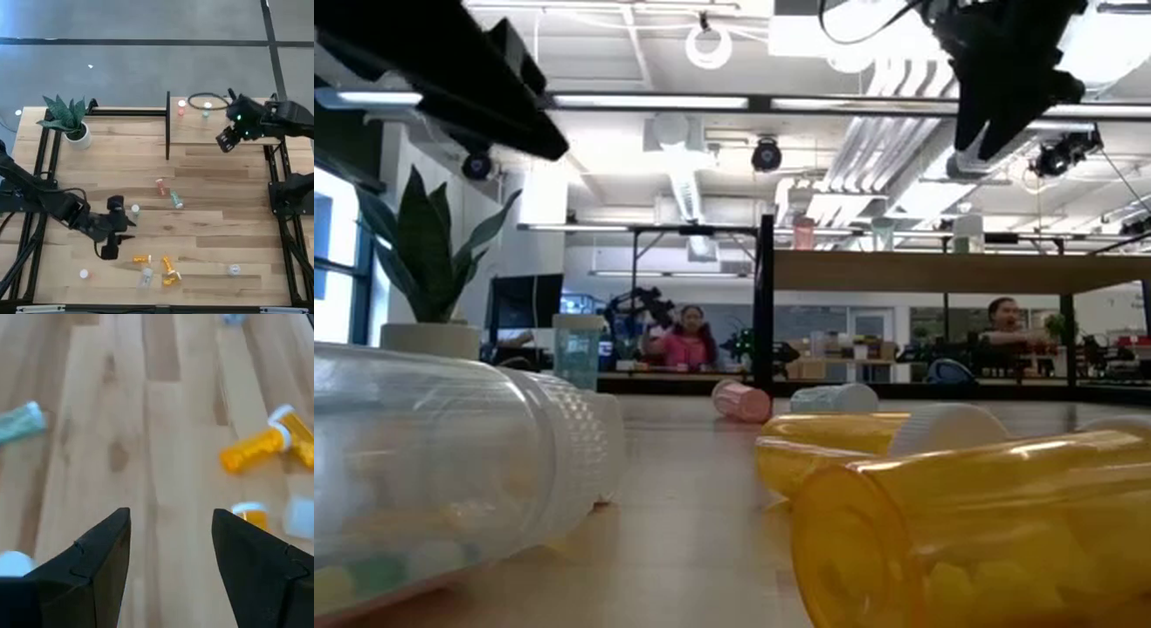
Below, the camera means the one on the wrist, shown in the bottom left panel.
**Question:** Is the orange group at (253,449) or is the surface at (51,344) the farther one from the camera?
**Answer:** The surface at (51,344)

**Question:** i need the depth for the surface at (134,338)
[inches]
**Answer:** 13.8 inches

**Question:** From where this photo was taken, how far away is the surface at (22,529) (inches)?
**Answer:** 9.1 inches

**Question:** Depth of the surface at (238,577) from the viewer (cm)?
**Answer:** 8.4 centimetres

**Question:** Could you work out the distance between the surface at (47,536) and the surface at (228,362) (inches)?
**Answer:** 10.8 inches

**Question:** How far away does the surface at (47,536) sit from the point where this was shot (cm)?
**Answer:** 22.9 centimetres

